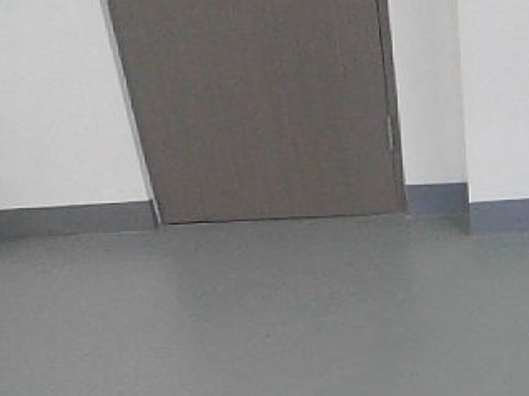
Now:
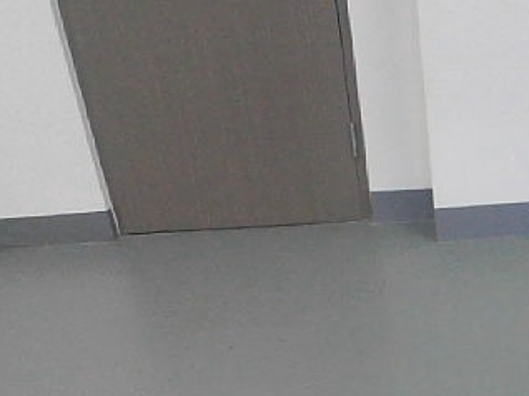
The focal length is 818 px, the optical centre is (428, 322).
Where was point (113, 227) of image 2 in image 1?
[154, 216]
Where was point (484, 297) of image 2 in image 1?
[517, 290]
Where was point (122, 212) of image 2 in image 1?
[163, 202]
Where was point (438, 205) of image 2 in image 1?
[473, 199]
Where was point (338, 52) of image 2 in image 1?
[377, 46]
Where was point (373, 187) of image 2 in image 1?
[409, 180]
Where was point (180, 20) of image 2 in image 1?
[223, 14]
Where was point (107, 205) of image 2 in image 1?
[148, 195]
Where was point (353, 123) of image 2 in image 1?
[390, 117]
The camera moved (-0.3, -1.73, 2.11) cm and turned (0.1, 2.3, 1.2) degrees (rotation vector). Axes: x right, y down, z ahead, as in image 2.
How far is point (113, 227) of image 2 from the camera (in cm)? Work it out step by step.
Same point in image 1: (154, 216)
Lens distortion: small
Without the rotation = (154, 216) rotated by (-0.1, -2.3, -1.2) degrees = (115, 222)
Shift in y = 222 - 227 = -5 px, too small to triangulate
Depth ~ 284.6 cm
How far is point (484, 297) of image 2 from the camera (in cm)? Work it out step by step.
Same point in image 1: (517, 290)
Lens distortion: small
Without the rotation = (517, 290) rotated by (-0.1, -2.3, -1.2) degrees = (483, 290)
Shift in y = 290 - 297 = -7 px, too small to triangulate
Depth ~ 218.1 cm
